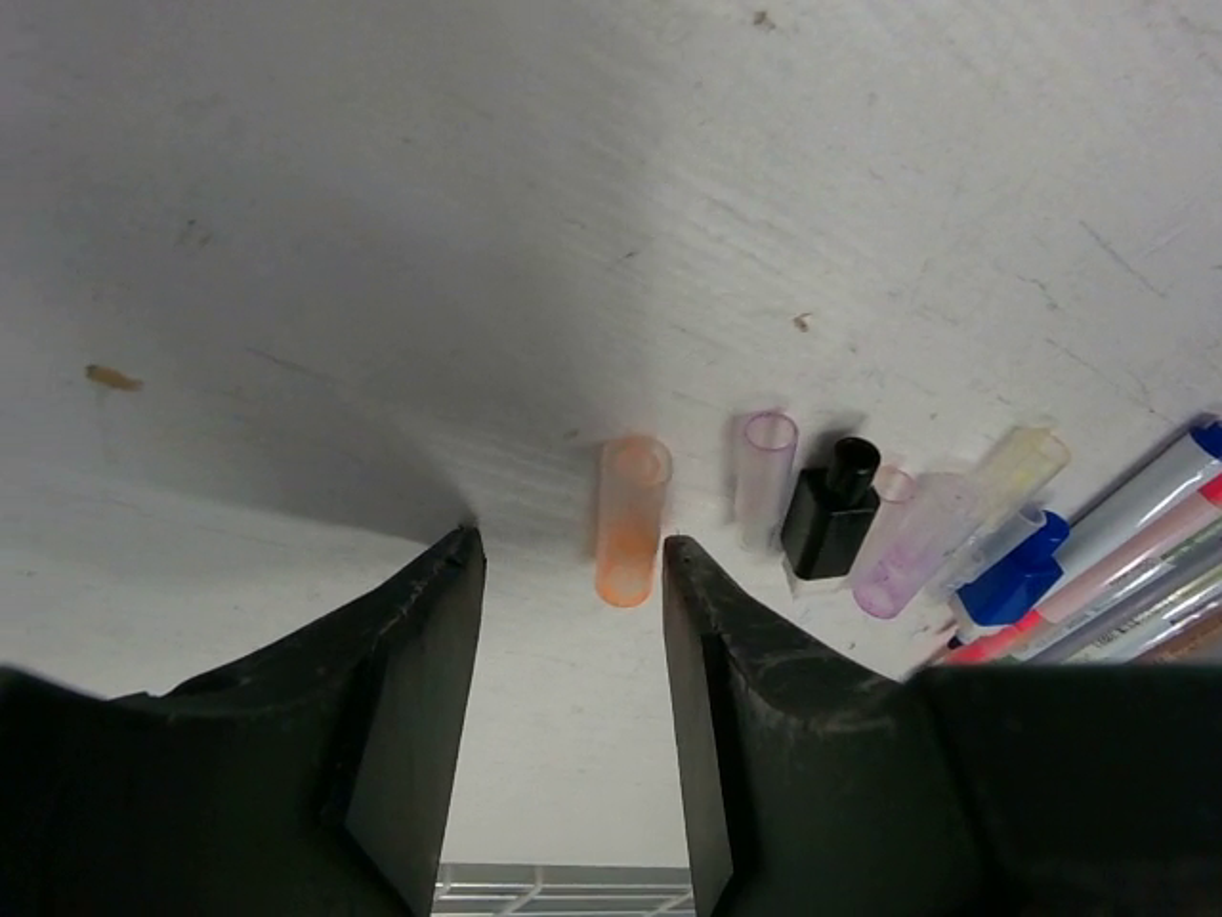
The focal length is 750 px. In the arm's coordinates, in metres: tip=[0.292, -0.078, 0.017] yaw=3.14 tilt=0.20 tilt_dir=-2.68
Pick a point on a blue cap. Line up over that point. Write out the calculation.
Blue cap: at (1207, 434)
Spot straight below the gripper: (566, 532)
Gap right in the picture ≈ 0.136 m
Gap up in the picture ≈ 0.010 m
Picture right, in the arm's axes = (cos(yaw), sin(yaw)) = (cos(3.14), sin(3.14)) = (-1.000, 0.002)
Picture up, in the arm's axes = (-sin(yaw), cos(yaw)) = (-0.002, -1.000)
Move = gap right · picture right + gap up · picture up = 0.136 · (-1.000, 0.002) + 0.010 · (-0.002, -1.000) = (-0.136, -0.010) m
Target = tip + move = (0.292, -0.078) + (-0.136, -0.010) = (0.156, -0.088) m
Length of the move = √((-0.136)² + (-0.010)²) = 0.136 m
Lined up before moving (within 0.02 m)? 0.136 ≥ 0.02, so no
